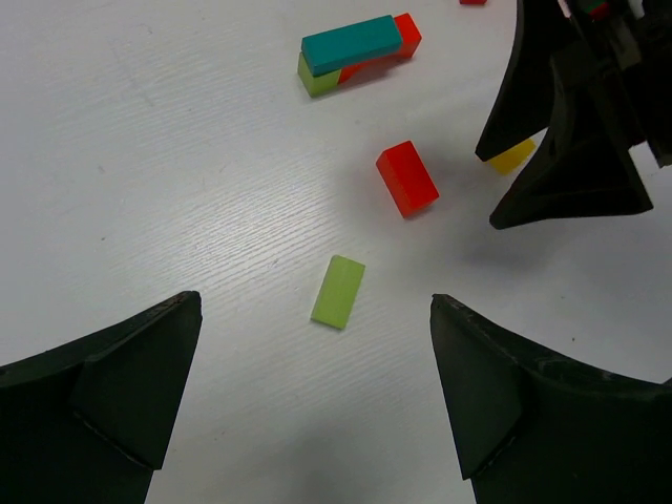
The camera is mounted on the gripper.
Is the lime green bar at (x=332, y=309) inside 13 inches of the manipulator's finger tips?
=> Yep
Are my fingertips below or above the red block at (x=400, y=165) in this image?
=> Below
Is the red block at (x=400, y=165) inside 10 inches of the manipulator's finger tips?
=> Yep
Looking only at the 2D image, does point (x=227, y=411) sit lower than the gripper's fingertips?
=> Yep
